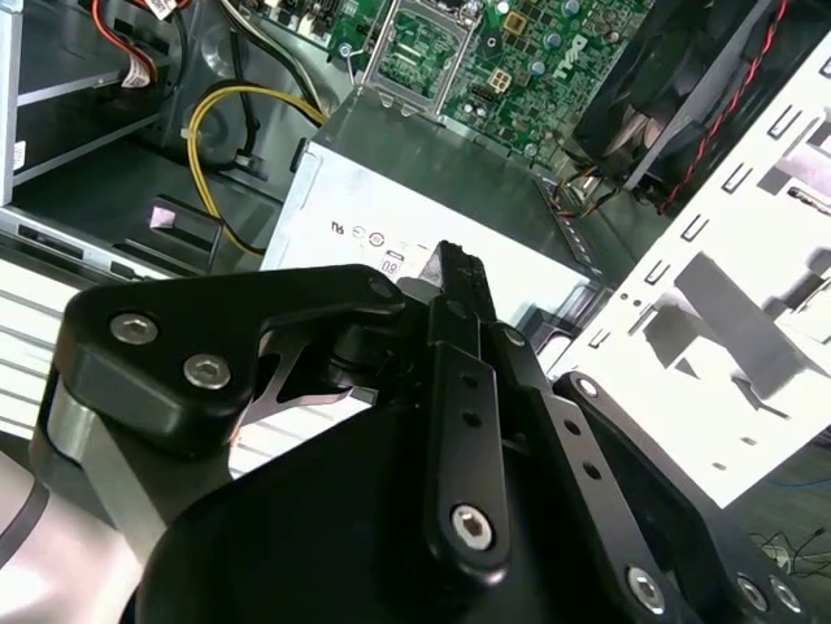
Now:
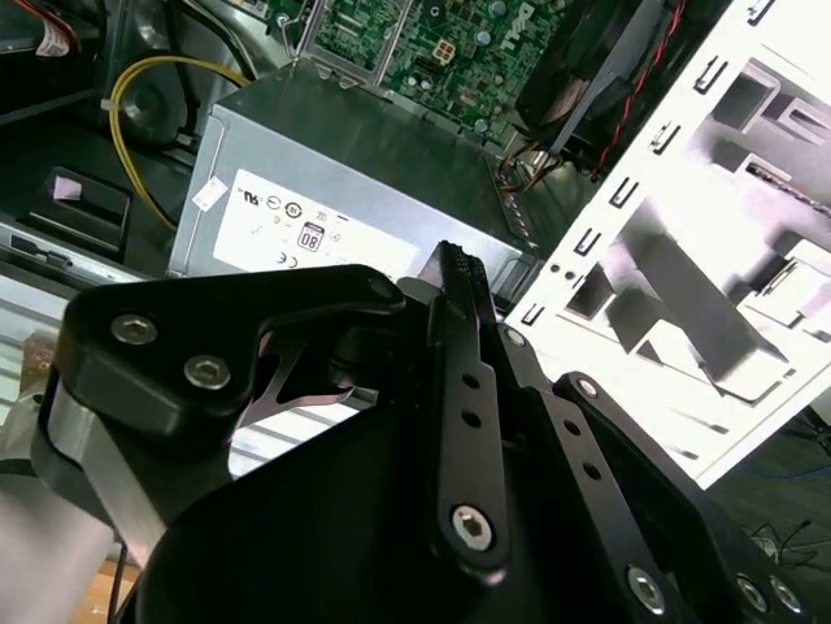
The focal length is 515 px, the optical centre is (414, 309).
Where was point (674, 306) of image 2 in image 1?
[716, 324]
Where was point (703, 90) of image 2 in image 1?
[776, 136]
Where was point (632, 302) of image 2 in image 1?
[670, 318]
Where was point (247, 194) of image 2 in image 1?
[334, 224]
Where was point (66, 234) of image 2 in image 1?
[160, 260]
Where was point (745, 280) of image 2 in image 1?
[781, 298]
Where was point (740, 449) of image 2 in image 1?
[768, 460]
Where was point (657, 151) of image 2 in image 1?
[729, 190]
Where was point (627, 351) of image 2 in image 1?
[665, 366]
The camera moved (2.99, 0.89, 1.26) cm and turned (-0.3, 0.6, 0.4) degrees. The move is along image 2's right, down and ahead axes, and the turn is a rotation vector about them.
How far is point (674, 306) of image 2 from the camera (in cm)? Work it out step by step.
In image 1: (716, 324)
Lens distortion: small
Corrected for the turn = (716, 324) rotated by (0.3, -0.6, -0.4) degrees = (709, 319)
Shift in x = 709 - 674 = 35 px
Pixels from centre = 709 - 414 = 295 px
Depth = (focal length * move right - pixels from centre * move ahead) / shift = (515 * 2.99 - 295 * 1.26) / 35 = (1539.85 - 371.7) / 35 = 1168.15 / 35 = 33.4 cm
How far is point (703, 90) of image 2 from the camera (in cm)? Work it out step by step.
In image 1: (776, 136)
Lens distortion: small
Corrected for the turn = (776, 136) rotated by (0.3, -0.6, -0.4) degrees = (767, 132)
Shift in x = 767 - 703 = 64 px
Pixels from centre = 767 - 414 = 353 px
Depth = (focal length * move right - pixels from centre * move ahead) / shift = (515 * 2.99 - 353 * 1.26) / 64 = (1539.85 - 444.78) / 64 = 1095.07 / 64 = 17.1 cm
